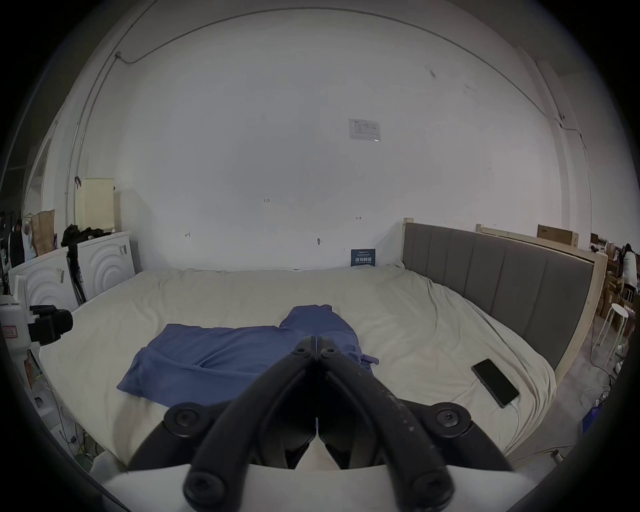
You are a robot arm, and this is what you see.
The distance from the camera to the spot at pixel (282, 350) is 0.469 m.
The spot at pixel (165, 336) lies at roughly 0.446 m from the camera.
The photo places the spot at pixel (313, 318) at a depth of 0.586 m.
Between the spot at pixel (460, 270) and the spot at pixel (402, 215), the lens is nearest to the spot at pixel (460, 270).
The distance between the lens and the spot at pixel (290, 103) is 1.026 m.
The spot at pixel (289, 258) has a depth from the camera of 1.263 m.
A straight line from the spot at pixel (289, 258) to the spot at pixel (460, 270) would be 1.002 m long.
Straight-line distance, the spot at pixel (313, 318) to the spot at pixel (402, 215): 1.026 m.
